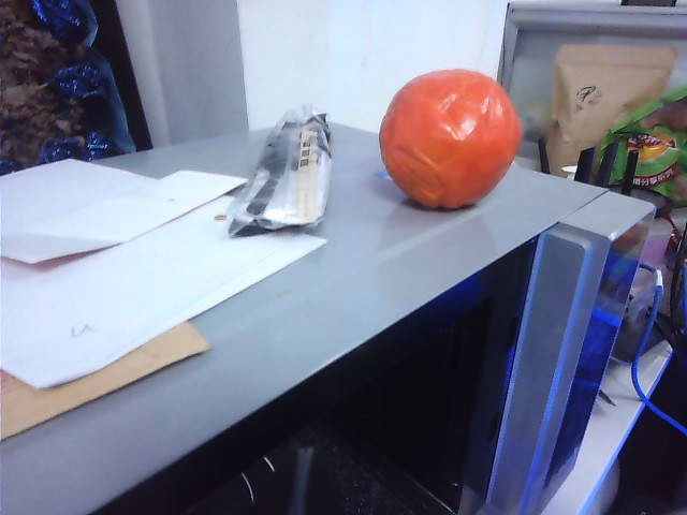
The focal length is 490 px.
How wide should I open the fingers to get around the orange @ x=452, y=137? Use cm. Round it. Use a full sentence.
Width-wise, the orange @ x=452, y=137 comes in at 7cm.
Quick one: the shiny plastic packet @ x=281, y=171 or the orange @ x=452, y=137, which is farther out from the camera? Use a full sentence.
Of the orange @ x=452, y=137 and the shiny plastic packet @ x=281, y=171, the one farther from the camera is the shiny plastic packet.
